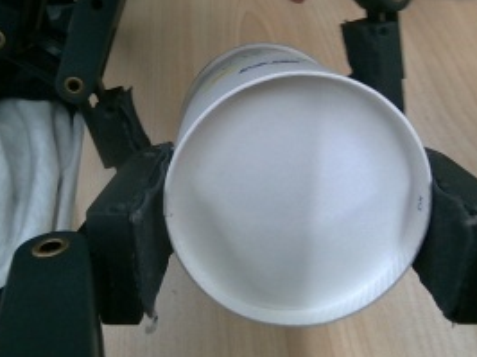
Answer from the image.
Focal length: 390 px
To fit around the white paper cup at [298, 176], the fingers should spread 0.054 m.
